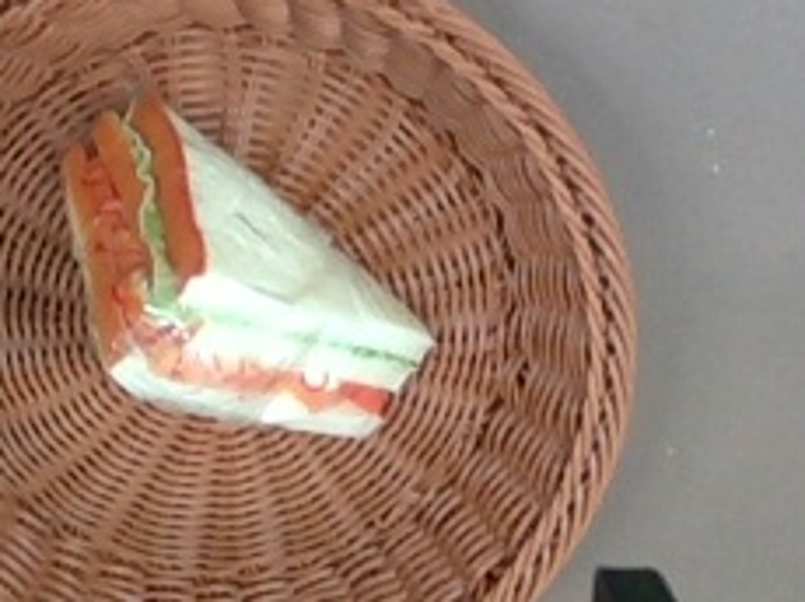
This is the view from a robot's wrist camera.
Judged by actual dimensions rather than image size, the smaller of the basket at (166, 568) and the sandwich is the sandwich.
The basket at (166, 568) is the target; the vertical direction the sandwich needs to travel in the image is down.
